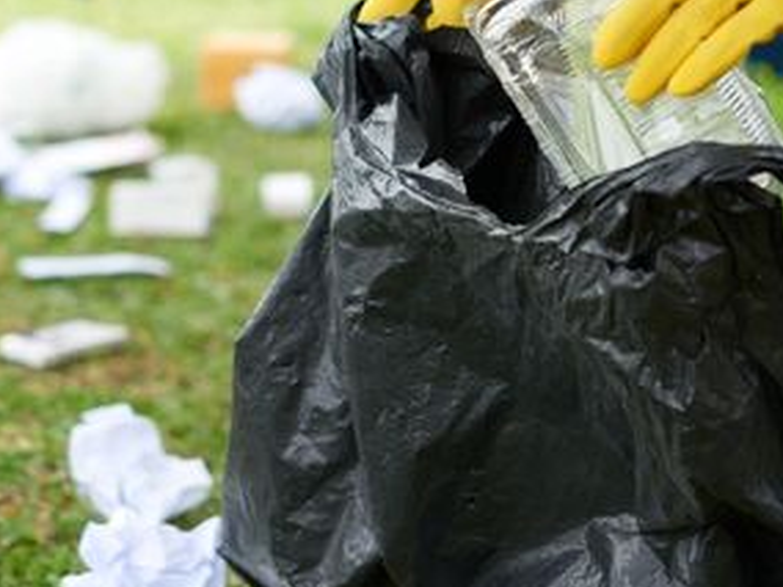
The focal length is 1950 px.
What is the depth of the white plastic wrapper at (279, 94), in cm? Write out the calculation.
Opposite edges: (232, 101), (325, 102)
Physical size: about 18.5 cm
Size in the image = sqrt((325 - 232)^2 + (102 - 101)^2) = 93 px
Distance = focal length * physical size / size in the image = 1950 * 18.5 / 93 = 387.9 cm
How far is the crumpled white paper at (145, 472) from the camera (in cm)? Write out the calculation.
Opposite edges: (68, 471), (210, 471)
Physical size: about 16.0 cm
Size in the image = 210 - 68 = 142 px
Distance = focal length * physical size / size in the image = 1950 * 16.0 / 142 = 219.7 cm
